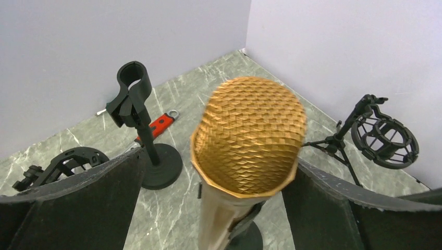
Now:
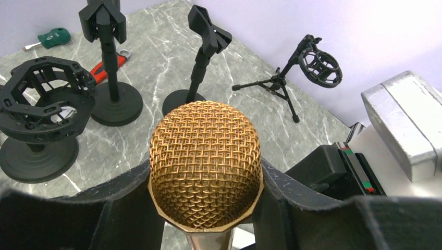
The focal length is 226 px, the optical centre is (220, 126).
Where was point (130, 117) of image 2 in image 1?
[168, 181]
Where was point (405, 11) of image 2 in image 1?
out of view
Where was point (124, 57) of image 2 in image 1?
[172, 117]
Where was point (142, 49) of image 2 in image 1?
[190, 108]
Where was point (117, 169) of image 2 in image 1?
[147, 237]
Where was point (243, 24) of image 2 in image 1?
[298, 73]
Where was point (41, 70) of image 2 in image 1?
[69, 160]
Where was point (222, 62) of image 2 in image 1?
hidden
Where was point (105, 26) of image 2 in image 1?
[127, 116]
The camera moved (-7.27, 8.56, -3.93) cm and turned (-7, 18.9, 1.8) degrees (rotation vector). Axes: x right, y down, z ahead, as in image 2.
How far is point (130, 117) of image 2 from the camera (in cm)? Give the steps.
Same point in image 1: (168, 181)
Lens distortion: small
Without the rotation = (168, 181) rotated by (7, -18.9, -1.8) degrees = (84, 161)
Shift in x = 84 - 130 = -46 px
Pixels from centre = 84 - 220 = -136 px
Depth = (focal length · move right - pixels from centre · move ahead) / shift = (226 · (-7.27) - (-136) · (-3.93)) / (-46) = (-1643.02 - 534.48) / (-46) = -2177.5 / (-46) = 47.3 cm
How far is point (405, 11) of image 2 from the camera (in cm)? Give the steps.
Same point in image 1: out of view, so can't triangulate
Depth ≈ 47.5 cm
